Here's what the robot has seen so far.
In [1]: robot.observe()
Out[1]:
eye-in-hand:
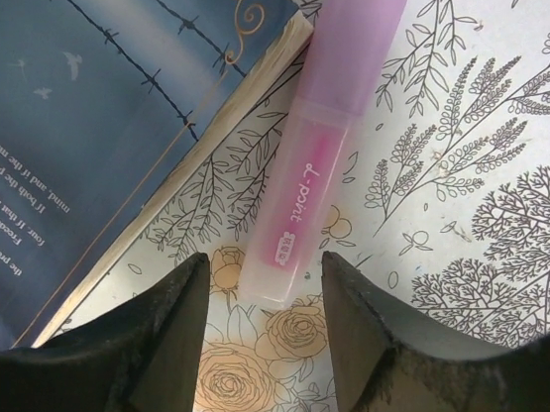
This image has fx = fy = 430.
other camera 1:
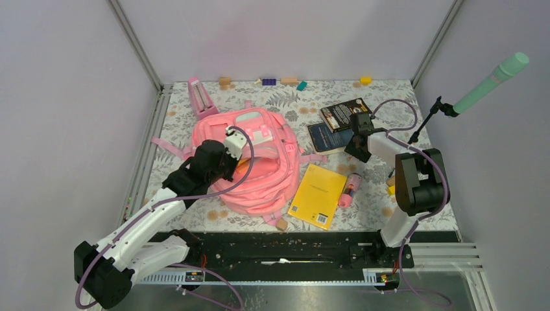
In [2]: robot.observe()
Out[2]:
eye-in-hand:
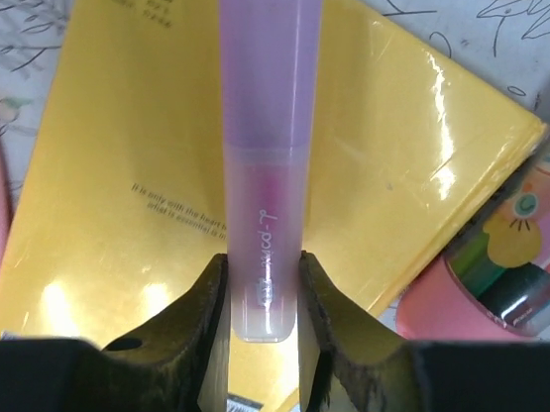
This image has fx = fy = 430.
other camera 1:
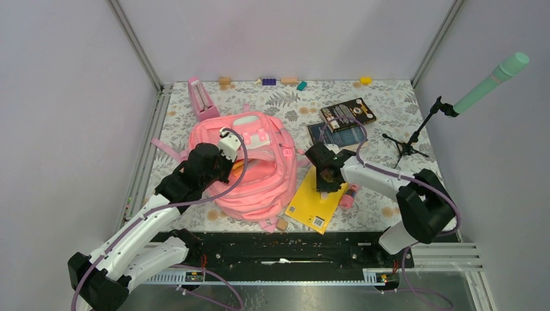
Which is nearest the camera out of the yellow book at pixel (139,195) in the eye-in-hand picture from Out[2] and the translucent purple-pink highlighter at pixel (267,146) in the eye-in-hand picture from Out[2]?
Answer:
The translucent purple-pink highlighter
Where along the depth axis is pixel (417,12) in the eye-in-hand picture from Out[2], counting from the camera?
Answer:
13.6 cm
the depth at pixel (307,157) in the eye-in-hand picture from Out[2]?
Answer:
11.9 cm
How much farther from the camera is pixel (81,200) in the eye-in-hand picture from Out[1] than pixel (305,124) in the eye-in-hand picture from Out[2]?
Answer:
2.9 cm
